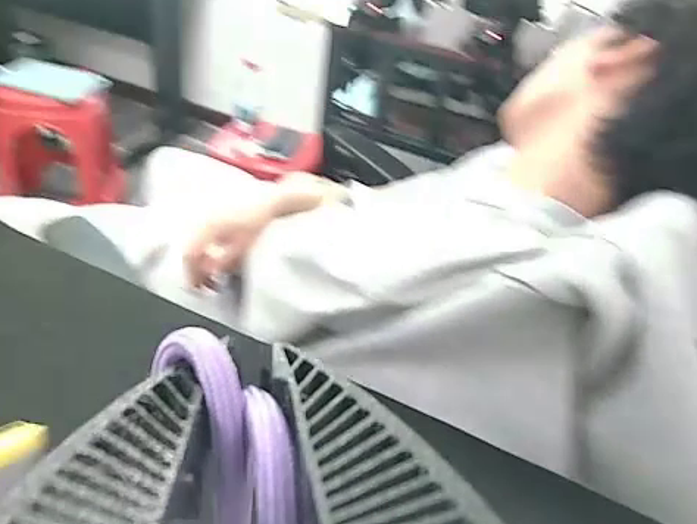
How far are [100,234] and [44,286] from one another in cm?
20.0

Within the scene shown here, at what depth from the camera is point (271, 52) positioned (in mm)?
2415

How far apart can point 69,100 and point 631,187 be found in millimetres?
1614

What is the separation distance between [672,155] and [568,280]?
0.734ft

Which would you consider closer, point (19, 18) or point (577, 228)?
point (577, 228)

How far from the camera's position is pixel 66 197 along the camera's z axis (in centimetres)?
204.7

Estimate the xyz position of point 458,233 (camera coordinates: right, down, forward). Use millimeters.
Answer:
(97, -26, 607)

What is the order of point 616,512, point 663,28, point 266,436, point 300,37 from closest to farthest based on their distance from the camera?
1. point 266,436
2. point 616,512
3. point 663,28
4. point 300,37

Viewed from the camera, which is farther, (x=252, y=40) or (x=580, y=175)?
(x=252, y=40)

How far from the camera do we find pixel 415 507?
0.09 m

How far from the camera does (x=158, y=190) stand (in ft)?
3.85

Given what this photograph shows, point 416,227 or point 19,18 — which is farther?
point 19,18

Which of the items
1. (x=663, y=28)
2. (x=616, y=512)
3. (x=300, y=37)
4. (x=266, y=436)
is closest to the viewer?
(x=266, y=436)

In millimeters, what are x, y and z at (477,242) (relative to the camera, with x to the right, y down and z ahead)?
(112, -17, 593)

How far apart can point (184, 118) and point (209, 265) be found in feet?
6.92

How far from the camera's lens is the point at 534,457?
59.5 cm

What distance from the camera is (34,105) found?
1.84 meters

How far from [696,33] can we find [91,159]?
166.2 cm

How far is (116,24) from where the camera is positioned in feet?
7.98

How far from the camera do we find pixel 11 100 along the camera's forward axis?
183.3 centimetres

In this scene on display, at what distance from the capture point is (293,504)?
11.2 centimetres

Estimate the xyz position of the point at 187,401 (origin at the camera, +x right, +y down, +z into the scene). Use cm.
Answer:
(-2.9, 2.5, 11.7)

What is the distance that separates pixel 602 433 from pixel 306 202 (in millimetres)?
364
